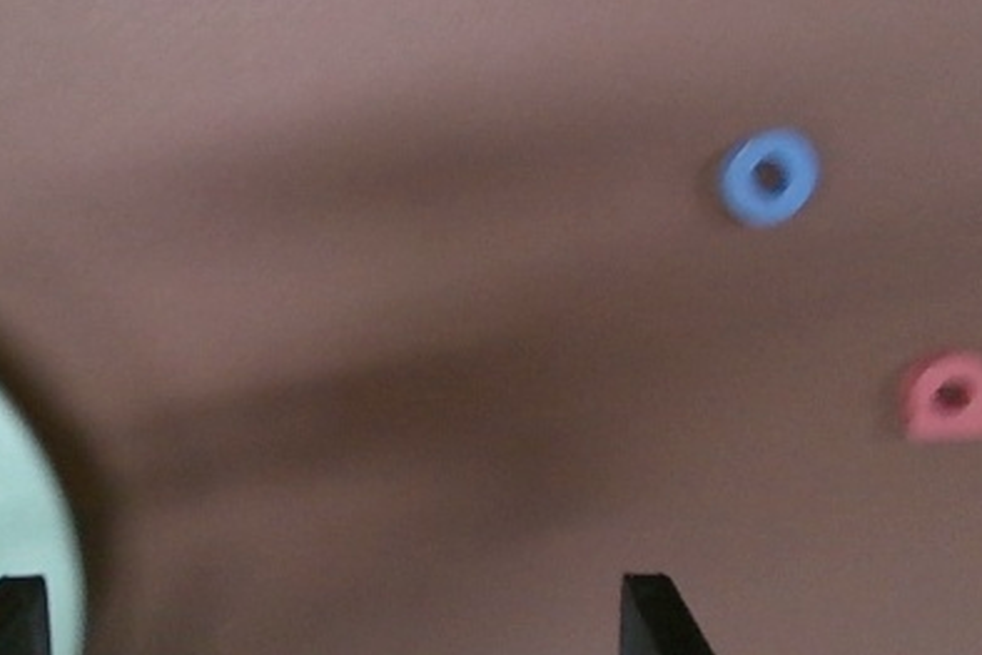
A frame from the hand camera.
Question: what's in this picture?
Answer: a blue ring-shaped piece and a pinkish-red piece with a hole sit on a brownish surface, with part of a pale mint-coloured rounded object at the left and black gripper tips along the bottom.

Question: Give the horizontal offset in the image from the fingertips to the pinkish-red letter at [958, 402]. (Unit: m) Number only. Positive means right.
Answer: 0.175

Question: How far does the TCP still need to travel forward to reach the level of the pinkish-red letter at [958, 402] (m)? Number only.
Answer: 0.119

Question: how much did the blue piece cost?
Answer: i can't tell what it cost from a photo.

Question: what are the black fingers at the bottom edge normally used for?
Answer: they're normally used for gripping and picking things up.

